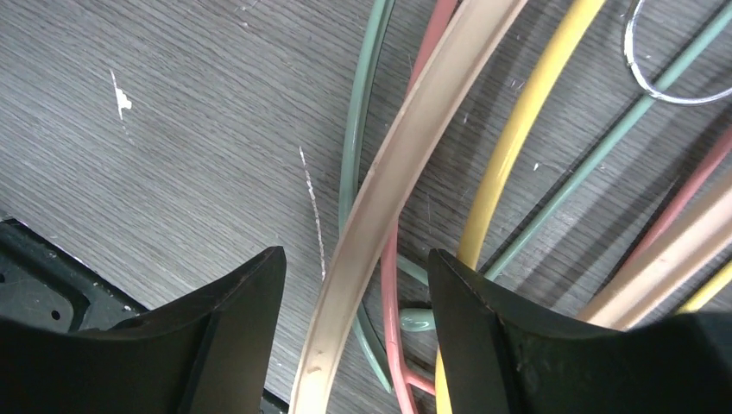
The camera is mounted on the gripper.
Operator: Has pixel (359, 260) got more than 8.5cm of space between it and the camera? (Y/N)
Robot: Y
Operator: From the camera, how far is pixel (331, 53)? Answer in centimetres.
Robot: It's roughly 16.0cm from the lens.
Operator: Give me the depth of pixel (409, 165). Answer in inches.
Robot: I'd estimate 4.7in.
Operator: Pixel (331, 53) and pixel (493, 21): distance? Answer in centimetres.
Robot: Estimated: 7.4cm.
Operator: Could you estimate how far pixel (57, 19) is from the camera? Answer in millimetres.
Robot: About 183mm.
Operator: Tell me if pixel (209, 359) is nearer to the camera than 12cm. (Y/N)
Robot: Y
